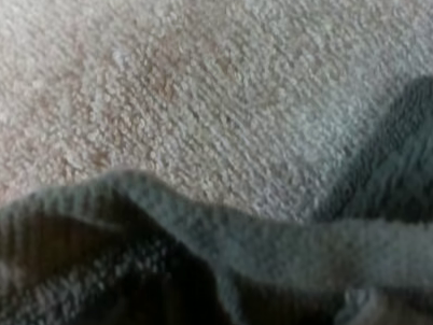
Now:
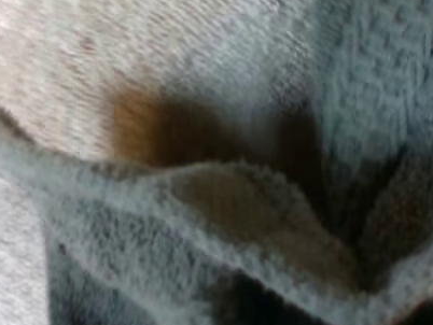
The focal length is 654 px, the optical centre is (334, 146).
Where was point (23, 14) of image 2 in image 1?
[27, 108]
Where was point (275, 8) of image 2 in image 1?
[336, 156]
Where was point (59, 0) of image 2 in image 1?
[76, 100]
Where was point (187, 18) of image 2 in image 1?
[227, 149]
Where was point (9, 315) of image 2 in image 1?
out of view
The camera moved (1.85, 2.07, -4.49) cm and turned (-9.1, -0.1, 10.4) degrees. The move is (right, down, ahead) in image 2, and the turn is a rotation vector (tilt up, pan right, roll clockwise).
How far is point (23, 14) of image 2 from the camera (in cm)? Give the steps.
Match in image 1: (27, 108)
Lens distortion: small
Corrected for the turn = (27, 108) rotated by (9.1, 0.1, -10.4) degrees = (12, 60)
Parallax in y = 60 - 14 = 46 px
Pixels from centre = 60 - 146 = -86 px
Depth = (focal length * move down - pixels from centre * move ahead) / parallax = (654 * 2.07 - (-86) * (-4.49)) / 46 = (1353.78 - 386.14) / 46 = 967.64 / 46 = 21.0 cm
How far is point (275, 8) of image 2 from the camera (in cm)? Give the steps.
Match in image 1: (336, 156)
Lens distortion: small
Corrected for the turn = (336, 156) rotated by (9.1, 0.1, -10.4) degrees = (329, 51)
Parallax in x = 329 - 275 = 54 px
Pixels from centre = 329 - 334 = -5 px
Depth = (focal length * move right - pixels from centre * move ahead) / parallax = (654 * 1.85 - (-5) * (-4.49)) / 54 = (1209.9 - 22.45) / 54 = 1187.45 / 54 = 22.0 cm
